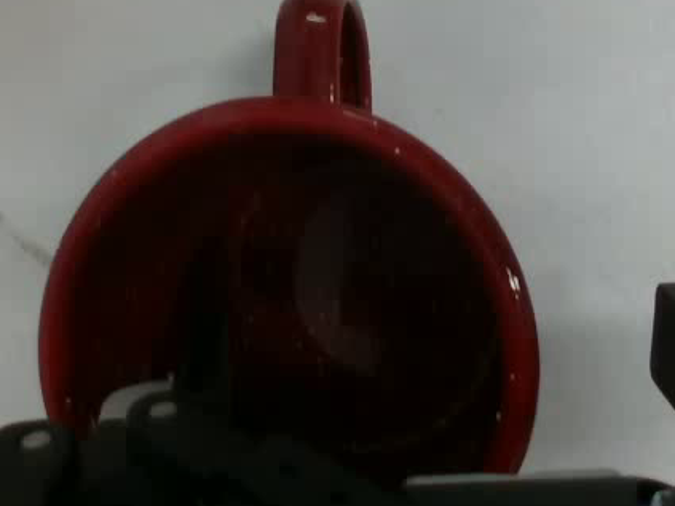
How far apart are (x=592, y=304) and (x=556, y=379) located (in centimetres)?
2.2

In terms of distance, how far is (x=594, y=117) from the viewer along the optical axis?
25.4 cm

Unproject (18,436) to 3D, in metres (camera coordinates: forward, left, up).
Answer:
(0.128, 0.043, -0.024)

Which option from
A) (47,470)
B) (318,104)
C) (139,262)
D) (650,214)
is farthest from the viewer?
(650,214)

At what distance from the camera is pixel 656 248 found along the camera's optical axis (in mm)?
254

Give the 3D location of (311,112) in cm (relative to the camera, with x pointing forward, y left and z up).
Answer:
(16.8, 0.4, 2.5)

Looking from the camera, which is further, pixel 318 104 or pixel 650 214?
pixel 650 214

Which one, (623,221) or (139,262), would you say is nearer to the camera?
(139,262)

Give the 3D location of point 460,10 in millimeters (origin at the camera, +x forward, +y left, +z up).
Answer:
(259, -33, 65)

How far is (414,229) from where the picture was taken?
0.840ft

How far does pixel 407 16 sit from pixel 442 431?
11.1 cm

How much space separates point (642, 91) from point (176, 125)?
13.4cm

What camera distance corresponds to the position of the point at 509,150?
0.847 ft

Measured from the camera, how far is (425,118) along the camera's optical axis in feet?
0.86

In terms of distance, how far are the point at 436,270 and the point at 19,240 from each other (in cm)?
12.4

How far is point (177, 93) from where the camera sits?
272mm

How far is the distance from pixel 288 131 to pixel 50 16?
0.14 meters

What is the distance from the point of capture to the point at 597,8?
0.25 meters

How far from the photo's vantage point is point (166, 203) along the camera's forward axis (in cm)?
20.8

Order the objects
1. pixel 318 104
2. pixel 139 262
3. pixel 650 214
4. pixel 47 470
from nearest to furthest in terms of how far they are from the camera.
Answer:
1. pixel 47 470
2. pixel 318 104
3. pixel 139 262
4. pixel 650 214

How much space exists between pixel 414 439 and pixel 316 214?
2.55 inches

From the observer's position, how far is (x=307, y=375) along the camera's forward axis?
0.866 feet
